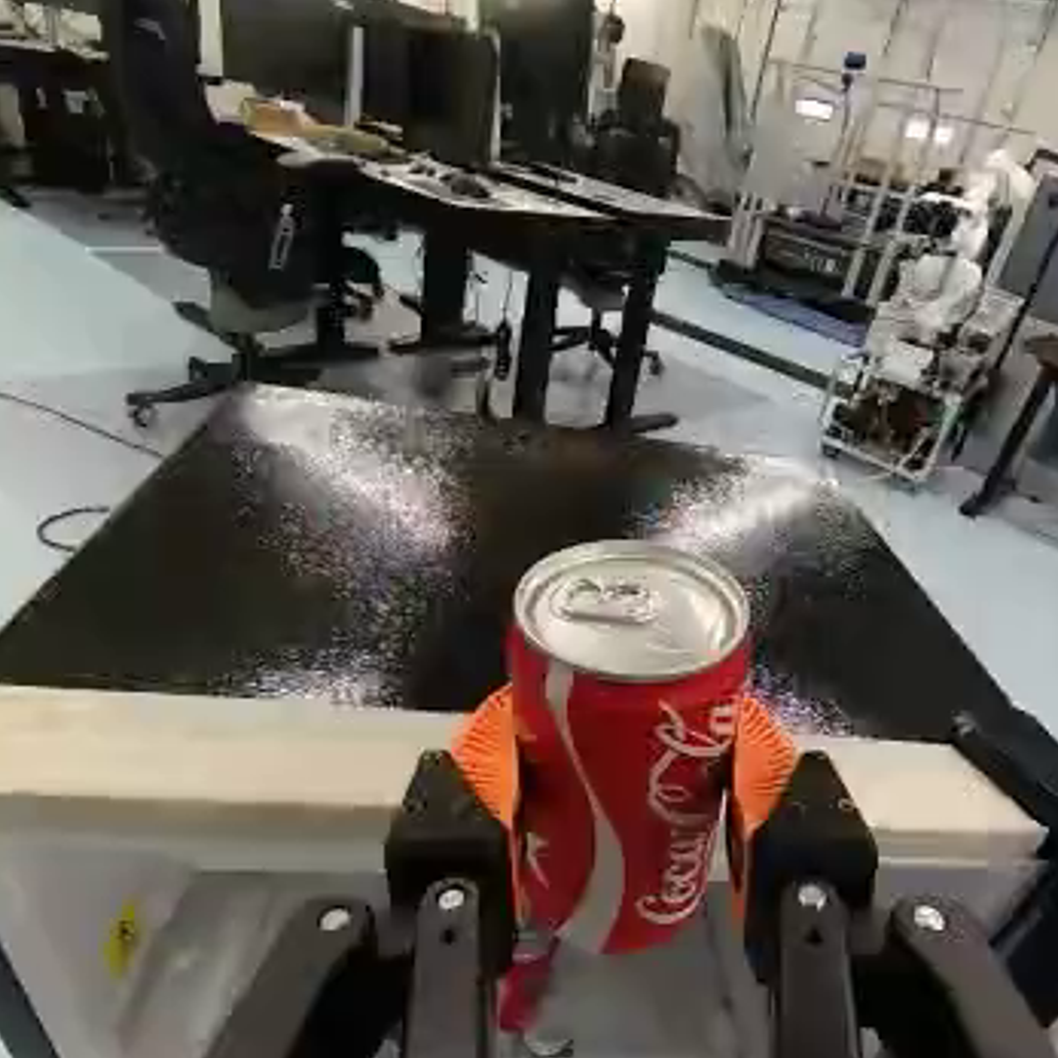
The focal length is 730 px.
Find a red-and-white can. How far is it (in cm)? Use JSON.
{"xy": [629, 635], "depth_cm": 17.5}
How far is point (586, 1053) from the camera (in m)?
0.590
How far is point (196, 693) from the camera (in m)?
0.295
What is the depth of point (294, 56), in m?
2.403
